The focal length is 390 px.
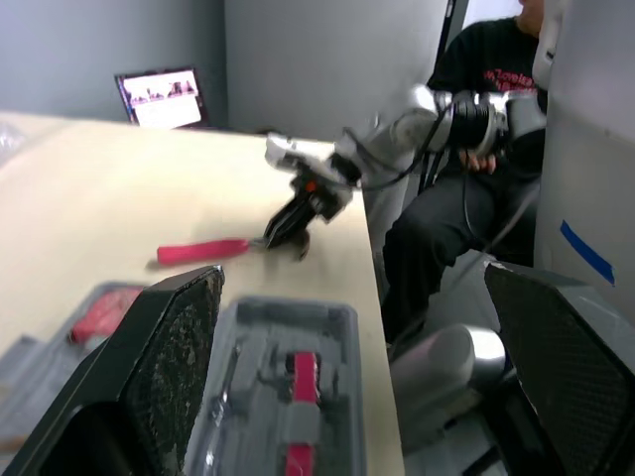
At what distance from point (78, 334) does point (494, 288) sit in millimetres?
325

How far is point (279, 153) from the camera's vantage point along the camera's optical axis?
41.1cm

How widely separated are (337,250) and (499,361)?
215 millimetres

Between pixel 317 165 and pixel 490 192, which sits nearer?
pixel 317 165

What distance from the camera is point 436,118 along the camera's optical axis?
1.284ft

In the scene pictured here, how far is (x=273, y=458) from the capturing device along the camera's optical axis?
0.820ft

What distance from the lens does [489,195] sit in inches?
37.77

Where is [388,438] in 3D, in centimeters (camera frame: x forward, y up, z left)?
(27.1, -14.0, -4.8)

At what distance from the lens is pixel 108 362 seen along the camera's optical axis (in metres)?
0.060

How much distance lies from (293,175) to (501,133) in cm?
33.7

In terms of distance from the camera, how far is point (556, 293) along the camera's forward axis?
2.91 inches

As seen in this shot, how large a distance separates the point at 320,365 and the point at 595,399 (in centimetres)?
26.2

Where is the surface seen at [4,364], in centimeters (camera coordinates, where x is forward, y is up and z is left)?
(28.9, -9.4, 23.6)

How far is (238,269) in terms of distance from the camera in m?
0.424

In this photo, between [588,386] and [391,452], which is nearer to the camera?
[588,386]

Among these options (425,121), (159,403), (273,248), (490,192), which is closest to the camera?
(159,403)

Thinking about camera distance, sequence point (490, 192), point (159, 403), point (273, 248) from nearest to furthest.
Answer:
1. point (159, 403)
2. point (273, 248)
3. point (490, 192)

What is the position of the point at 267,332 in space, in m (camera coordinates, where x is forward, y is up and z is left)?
(0.344, -0.083, 0.046)

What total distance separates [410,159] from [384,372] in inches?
9.15

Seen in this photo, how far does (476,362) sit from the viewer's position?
41.4cm

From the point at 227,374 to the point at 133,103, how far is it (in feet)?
3.334

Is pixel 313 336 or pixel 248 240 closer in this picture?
pixel 313 336

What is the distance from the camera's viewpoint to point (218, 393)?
0.291 metres
